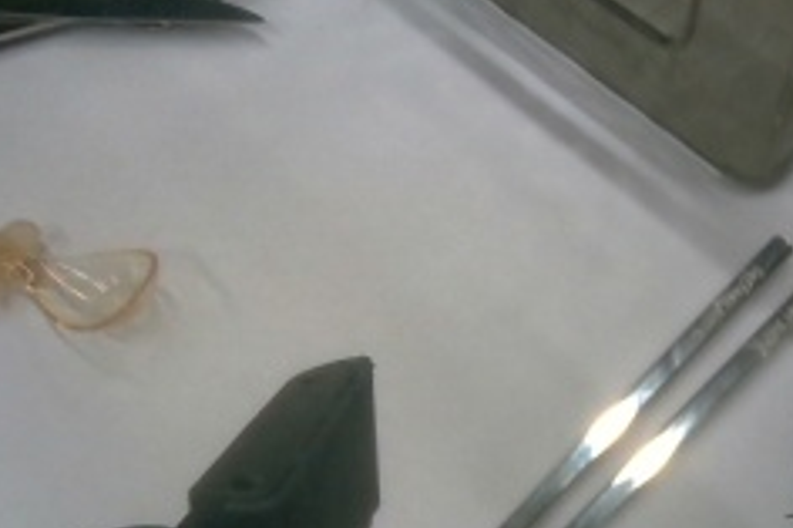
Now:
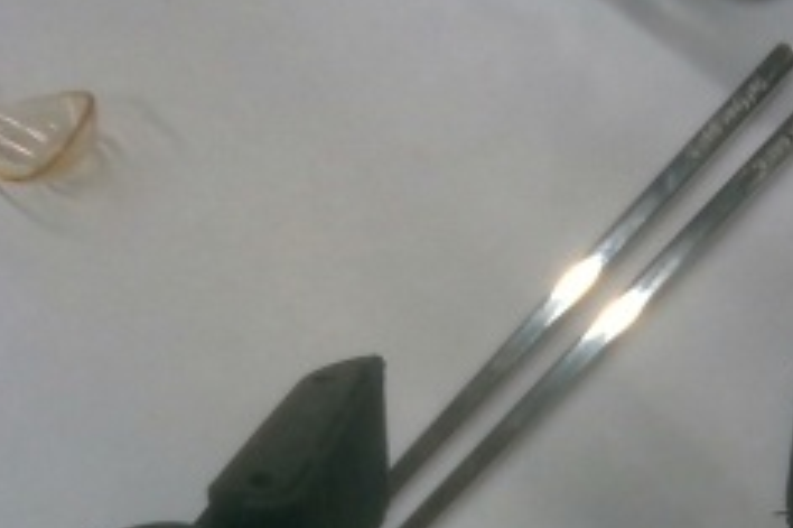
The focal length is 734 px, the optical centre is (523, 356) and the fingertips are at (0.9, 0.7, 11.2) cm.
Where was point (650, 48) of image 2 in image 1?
[660, 233]
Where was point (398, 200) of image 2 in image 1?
[430, 358]
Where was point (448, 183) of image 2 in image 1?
[477, 345]
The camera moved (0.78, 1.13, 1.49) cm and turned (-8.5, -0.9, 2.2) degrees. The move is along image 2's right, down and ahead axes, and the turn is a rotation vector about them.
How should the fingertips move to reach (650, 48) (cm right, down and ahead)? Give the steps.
In image 1: (660, 233)
Lens distortion: small
Corrected for the turn = (660, 233) rotated by (8.5, 0.9, -2.2) degrees = (670, 111)
Disparity in y = 111 - 48 = 63 px
Pixels from centre = 111 - 356 = -245 px
Depth = (focal length * move down - pixels from centre * move ahead) / disparity = (734 * 1.13 - (-245) * 1.49) / 63 = (829.42 - (-365.05)) / 63 = 1194.47 / 63 = 19.0 cm
Right of the camera = (x - centre x) * depth / focal length = (650 - 523) * 19.0 / 734 = 3.3 cm
Down from the camera = (y - centre y) * depth / focal length = (48 - 356) * 19.0 / 734 = -8.0 cm
Offset = (right, down, depth) - fingertips = (3.3, -8.0, 19.0) - (0.9, 0.7, 11.2) = (2.4, -8.7, 7.8) cm
Would closing now pinch that exact spot? no
